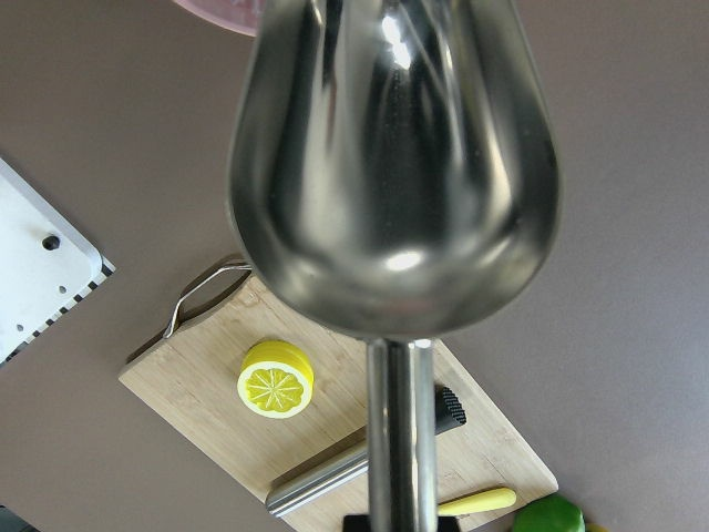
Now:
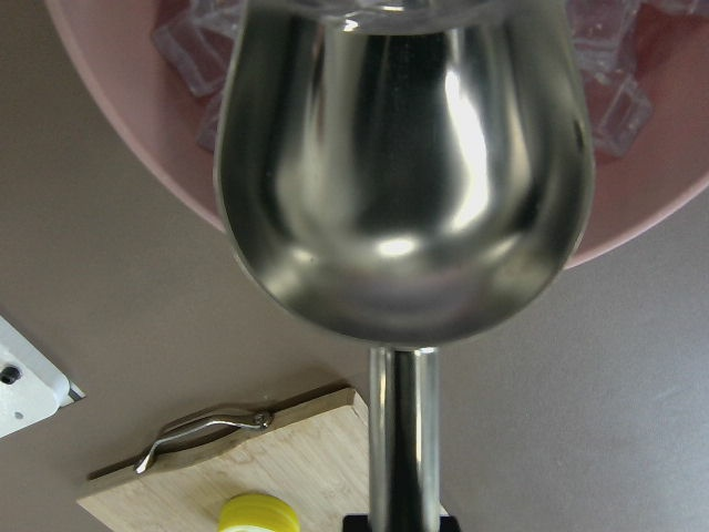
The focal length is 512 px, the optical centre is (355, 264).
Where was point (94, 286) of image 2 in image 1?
[111, 150]
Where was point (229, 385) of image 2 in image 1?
[231, 233]
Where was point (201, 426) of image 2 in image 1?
[213, 275]
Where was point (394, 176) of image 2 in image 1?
moved
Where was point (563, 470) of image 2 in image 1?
[540, 278]
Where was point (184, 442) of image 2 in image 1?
[202, 304]
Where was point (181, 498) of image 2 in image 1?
[205, 357]
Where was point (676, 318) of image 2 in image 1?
[592, 87]
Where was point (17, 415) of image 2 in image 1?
[61, 289]
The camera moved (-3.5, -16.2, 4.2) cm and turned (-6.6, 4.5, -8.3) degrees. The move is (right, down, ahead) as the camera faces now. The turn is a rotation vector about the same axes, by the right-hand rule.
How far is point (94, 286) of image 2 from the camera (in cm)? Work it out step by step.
In image 1: (111, 150)
Lens distortion: small
Without the rotation = (111, 150) rotated by (6.6, -4.5, 8.3) degrees = (74, 40)
Parallax in y = 40 - 286 = -246 px
Pixels from centre = 40 - 264 = -224 px
Depth = (focal length · move down - pixels from centre · move ahead) / parallax = (512 · (-16.2) - (-224) · 4.2) / (-246) = (-8294.4 - (-940.8)) / (-246) = -7353.6 / (-246) = 29.9 cm
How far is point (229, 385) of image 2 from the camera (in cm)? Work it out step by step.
In image 1: (231, 233)
Lens distortion: small
Without the rotation = (231, 233) rotated by (6.6, -4.5, 8.3) degrees = (196, 151)
Parallax in y = 151 - 385 = -234 px
Pixels from centre = 151 - 264 = -113 px
Depth = (focal length · move down - pixels from centre · move ahead) / parallax = (512 · (-16.2) - (-113) · 4.2) / (-234) = (-8294.4 - (-474.6)) / (-234) = -7819.8 / (-234) = 33.4 cm
